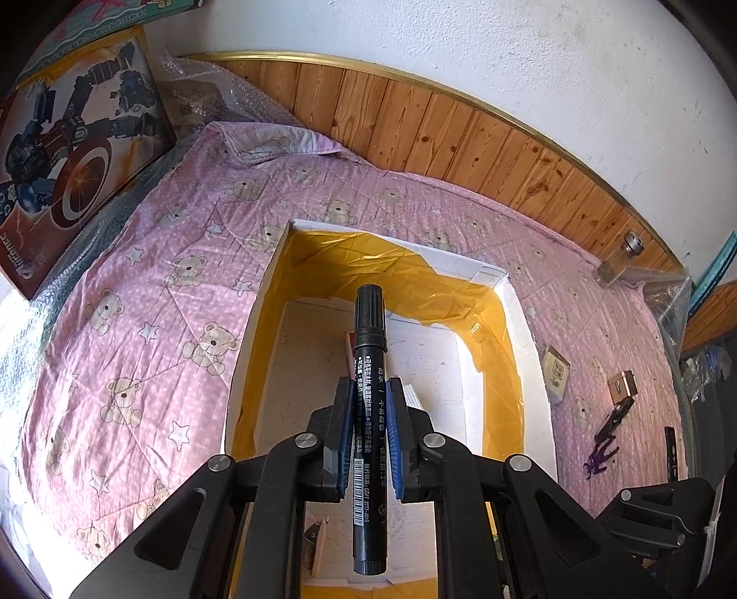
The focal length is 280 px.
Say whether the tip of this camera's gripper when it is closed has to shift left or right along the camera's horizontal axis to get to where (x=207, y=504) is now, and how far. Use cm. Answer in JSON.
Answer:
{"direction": "left", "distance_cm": 3.9}

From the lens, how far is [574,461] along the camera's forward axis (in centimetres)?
28.5

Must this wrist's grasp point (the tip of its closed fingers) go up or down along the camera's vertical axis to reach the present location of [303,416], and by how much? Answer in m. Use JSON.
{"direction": "down", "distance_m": 0.066}

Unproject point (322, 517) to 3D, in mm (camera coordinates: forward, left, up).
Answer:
(204, 42, -185)

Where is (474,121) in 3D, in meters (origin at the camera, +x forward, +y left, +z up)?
(0.463, -0.221, 0.398)

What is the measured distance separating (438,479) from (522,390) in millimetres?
194

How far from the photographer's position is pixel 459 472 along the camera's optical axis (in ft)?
0.21

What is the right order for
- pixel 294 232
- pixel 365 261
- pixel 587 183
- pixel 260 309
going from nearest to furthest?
pixel 260 309 → pixel 294 232 → pixel 365 261 → pixel 587 183

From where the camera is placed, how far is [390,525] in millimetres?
213

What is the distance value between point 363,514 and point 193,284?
1.071 ft

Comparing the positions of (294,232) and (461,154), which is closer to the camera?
(294,232)

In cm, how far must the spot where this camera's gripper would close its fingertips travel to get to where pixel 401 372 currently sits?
18.8

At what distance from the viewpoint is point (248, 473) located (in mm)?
69

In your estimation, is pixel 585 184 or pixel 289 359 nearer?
pixel 289 359

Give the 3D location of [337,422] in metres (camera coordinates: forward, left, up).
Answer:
(0.088, 0.010, -0.036)

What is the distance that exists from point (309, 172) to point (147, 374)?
1.448 feet

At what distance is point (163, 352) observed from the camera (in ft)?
0.82

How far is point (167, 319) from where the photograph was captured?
0.27 m

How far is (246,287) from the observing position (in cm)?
32.5

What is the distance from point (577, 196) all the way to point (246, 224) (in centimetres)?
75.0

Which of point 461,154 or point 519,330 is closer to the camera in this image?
point 519,330

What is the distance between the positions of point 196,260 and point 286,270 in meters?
0.17

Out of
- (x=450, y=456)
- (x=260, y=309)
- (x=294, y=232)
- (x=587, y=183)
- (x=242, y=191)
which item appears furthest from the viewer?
(x=587, y=183)

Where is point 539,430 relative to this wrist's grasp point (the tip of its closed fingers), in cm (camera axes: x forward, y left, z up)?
(5.4, -13.8, -6.1)

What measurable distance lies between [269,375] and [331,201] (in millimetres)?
319

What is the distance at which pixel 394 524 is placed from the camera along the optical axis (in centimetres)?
21.4

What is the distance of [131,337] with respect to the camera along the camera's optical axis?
0.24 m
